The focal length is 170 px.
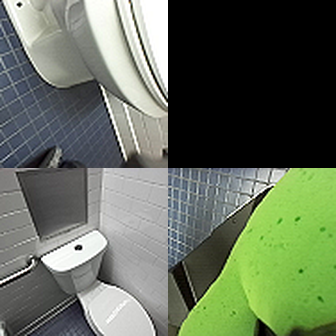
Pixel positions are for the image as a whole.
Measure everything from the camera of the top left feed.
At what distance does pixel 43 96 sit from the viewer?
66.5 centimetres

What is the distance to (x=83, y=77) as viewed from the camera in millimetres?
574

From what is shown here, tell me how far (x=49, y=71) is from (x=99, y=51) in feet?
1.109

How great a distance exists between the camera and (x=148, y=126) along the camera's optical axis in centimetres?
83.7

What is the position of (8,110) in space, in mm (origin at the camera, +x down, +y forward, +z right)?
(93, 563, -259)

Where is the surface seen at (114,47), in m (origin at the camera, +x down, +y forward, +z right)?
(-0.062, 0.291, 0.053)

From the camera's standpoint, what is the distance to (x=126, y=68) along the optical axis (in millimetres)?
308

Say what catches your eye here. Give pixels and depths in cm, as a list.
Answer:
- toilet bowl [64, 57]: 52.3 cm

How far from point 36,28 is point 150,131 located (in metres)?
0.710

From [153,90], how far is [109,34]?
0.133 meters

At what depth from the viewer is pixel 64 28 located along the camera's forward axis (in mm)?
458

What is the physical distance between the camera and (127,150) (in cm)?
100.9

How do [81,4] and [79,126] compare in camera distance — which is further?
[79,126]

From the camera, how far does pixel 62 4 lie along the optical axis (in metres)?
0.380

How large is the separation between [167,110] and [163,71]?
13.5 cm

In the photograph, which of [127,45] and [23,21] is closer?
[127,45]

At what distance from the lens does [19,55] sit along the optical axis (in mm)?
602

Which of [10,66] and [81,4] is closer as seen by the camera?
[81,4]
